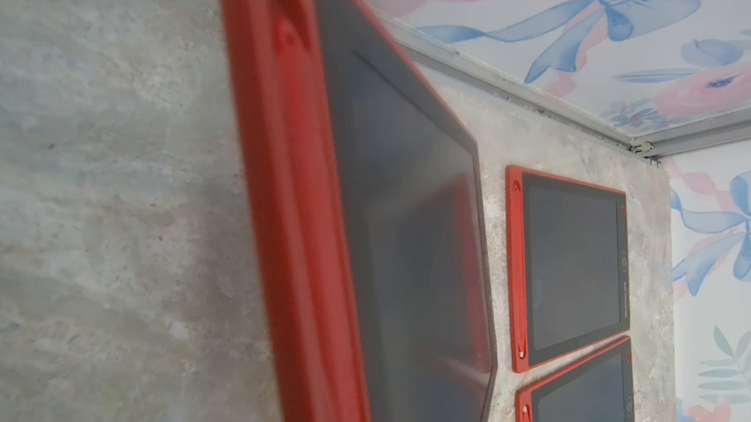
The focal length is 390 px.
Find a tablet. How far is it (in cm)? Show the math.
Pixel: (569, 262)
Endpoints: (565, 178), (571, 351)
Size in pixels = √((571 - 565)² + (351 - 178)²) = 173 px
Actual size ≈ 14.3 cm
Distance = focal length · actual size / size in pixels = 390 · 14.3 / 173 = 32.2 cm
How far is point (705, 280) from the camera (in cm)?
57.2
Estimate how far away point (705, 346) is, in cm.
57.4
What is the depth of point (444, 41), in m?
0.31
